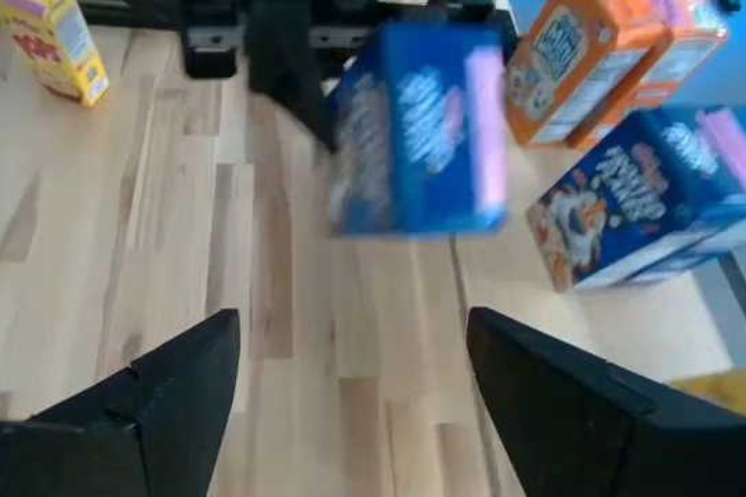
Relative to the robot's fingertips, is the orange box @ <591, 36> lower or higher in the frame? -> higher
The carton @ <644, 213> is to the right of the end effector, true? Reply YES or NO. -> YES
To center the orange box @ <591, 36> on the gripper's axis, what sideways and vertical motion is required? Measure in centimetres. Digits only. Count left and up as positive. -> (-18, 9)
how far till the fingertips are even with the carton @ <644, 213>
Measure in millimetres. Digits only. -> 155
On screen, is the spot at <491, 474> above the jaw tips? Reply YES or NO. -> NO
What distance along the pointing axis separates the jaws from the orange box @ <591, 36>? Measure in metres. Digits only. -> 0.25
